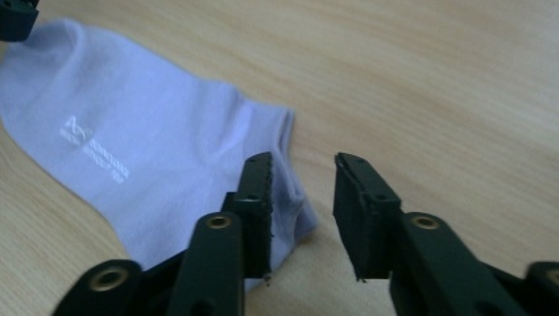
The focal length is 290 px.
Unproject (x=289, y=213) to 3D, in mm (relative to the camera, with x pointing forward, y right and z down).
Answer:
(104, 4, 20)

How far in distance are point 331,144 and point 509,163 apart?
87 millimetres

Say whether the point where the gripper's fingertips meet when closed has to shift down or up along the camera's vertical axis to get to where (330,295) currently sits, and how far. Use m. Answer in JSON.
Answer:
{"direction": "down", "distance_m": 0.049}

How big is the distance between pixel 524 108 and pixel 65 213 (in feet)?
0.78

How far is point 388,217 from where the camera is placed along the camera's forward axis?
0.07m

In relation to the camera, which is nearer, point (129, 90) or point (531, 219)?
point (531, 219)

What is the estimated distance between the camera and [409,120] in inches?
5.92

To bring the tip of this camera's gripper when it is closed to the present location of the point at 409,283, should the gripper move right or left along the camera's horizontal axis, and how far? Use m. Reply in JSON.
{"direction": "right", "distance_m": 0.020}

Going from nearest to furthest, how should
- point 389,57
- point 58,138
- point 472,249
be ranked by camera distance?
1. point 472,249
2. point 58,138
3. point 389,57

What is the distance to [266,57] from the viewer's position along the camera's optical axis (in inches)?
6.73

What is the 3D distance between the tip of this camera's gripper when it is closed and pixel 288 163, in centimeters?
2.5

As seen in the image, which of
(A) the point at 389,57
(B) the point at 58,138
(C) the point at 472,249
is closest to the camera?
(C) the point at 472,249

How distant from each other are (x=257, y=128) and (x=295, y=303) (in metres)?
0.08

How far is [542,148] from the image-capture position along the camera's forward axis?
0.14 m

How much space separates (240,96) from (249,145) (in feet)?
0.12

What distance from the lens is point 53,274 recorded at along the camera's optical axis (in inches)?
4.69

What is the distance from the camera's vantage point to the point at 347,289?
0.378 feet

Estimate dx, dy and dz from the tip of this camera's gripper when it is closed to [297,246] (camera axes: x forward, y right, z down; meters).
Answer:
(0.007, -0.001, 0.031)

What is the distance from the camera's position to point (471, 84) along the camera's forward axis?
160mm

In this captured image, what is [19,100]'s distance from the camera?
0.16m

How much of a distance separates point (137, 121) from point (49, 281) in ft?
0.26

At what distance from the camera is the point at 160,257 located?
99 mm

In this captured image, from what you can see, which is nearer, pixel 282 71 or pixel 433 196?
pixel 433 196

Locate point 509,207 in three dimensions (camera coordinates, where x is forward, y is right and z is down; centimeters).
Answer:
(12.9, 10.5, 2.3)

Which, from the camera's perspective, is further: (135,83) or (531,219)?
(135,83)

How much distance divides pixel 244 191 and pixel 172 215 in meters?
0.04

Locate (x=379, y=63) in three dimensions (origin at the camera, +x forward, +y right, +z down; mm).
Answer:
(168, 59, -55)
